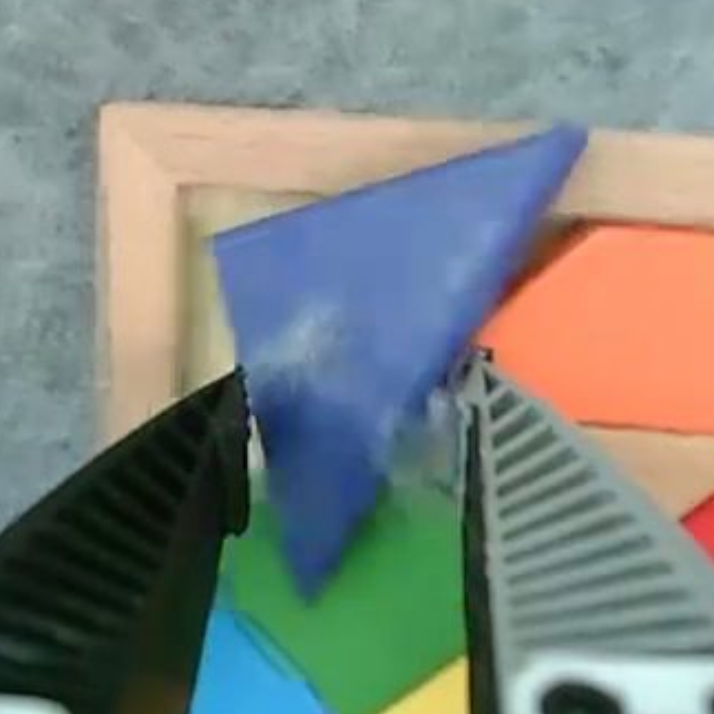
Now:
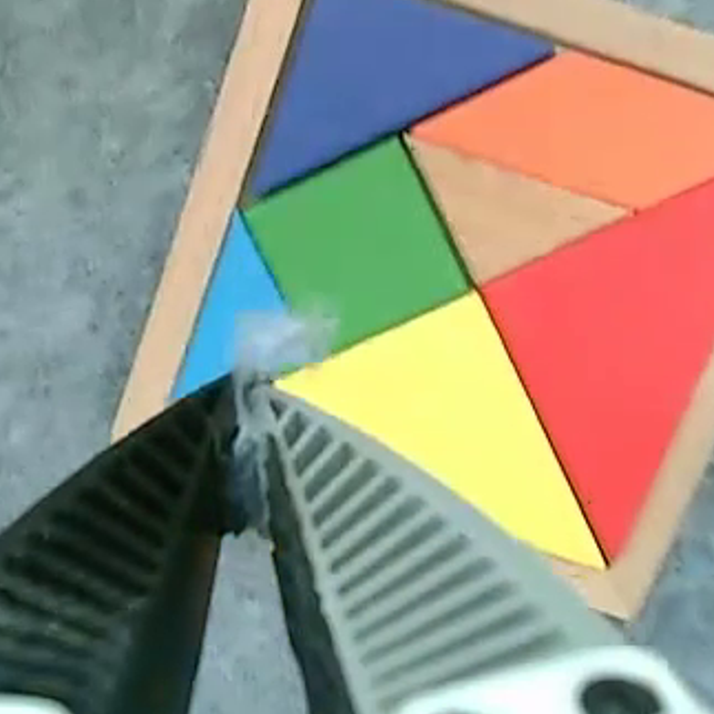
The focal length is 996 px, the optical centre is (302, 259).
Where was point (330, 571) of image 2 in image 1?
on the gripper
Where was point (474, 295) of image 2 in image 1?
hidden
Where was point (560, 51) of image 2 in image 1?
[593, 231]
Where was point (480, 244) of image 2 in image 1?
hidden
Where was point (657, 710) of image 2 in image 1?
on the gripper
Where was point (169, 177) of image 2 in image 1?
hidden
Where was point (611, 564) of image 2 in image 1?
out of view
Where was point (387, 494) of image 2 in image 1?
on the gripper
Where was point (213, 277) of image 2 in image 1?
hidden
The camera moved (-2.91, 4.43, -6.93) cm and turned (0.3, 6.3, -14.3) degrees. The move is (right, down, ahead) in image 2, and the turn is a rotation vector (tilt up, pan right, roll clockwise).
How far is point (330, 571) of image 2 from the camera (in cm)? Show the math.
Match in image 1: it moves with the camera, so can't triangulate
Estimated depth ≈ 9.6 cm
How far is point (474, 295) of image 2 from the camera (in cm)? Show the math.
Match in image 1: hidden, so can't triangulate
Estimated depth ≈ 20.3 cm
